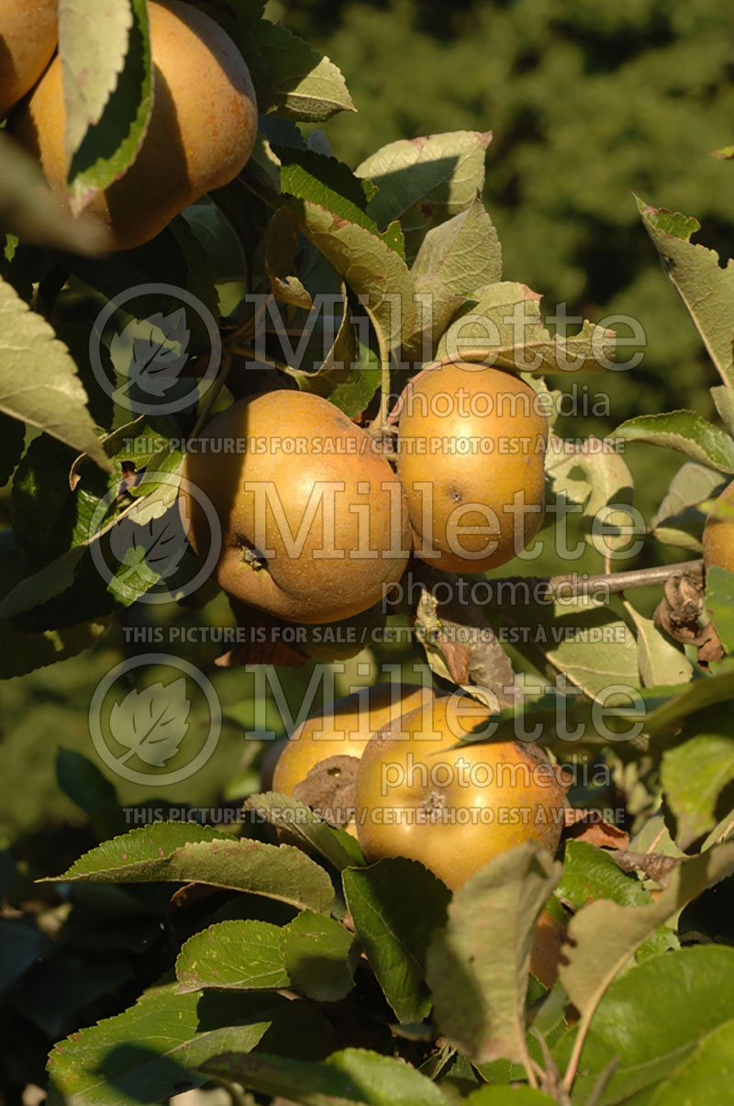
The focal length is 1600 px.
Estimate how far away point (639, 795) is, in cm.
70.5
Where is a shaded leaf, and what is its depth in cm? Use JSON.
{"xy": [491, 955], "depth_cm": 39.2}
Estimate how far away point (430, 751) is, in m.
0.515
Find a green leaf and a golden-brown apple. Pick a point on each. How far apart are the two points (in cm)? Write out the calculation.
Green leaf: at (206, 864), depth ≈ 47.8 cm
Golden-brown apple: at (297, 508), depth ≈ 48.9 cm
Difference across the image ≈ 11.0 cm
Depth difference = 48.9 - 47.8 = 1.1 cm
Straight-line distance = √(difference across the image² + depth difference²) = √(11.0² + 1.1²) = 11.1 cm
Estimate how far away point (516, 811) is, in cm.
50.2
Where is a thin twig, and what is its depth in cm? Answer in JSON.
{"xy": [596, 582], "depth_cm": 56.1}
